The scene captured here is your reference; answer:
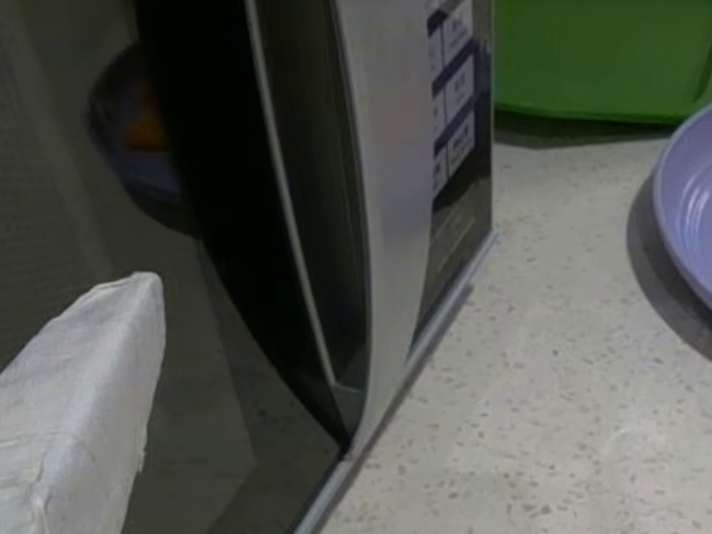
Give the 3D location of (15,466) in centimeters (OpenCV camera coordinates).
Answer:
(-3.2, 1.9, 9.0)

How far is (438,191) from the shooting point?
0.306m

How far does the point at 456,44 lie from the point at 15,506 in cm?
22.4

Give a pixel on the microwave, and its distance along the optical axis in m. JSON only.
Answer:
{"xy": [350, 126], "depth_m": 0.201}

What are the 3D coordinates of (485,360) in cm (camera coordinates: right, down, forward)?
(5.1, 3.7, 37.2)

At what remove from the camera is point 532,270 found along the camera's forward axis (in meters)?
0.408

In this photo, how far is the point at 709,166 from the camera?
0.421 metres

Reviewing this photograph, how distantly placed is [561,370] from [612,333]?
0.029 metres

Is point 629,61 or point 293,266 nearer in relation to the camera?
point 293,266

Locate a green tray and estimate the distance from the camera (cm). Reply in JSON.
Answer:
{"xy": [606, 20], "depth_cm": 54.8}

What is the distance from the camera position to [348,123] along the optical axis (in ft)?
0.661

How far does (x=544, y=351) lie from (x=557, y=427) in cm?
3.9

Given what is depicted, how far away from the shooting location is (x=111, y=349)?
0.352 ft

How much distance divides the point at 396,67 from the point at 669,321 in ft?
0.688

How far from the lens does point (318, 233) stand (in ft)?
0.729

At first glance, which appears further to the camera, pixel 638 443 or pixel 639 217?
pixel 639 217

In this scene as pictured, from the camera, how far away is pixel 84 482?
0.312 feet

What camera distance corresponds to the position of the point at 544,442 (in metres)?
0.338

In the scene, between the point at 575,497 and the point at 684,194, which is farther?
the point at 684,194
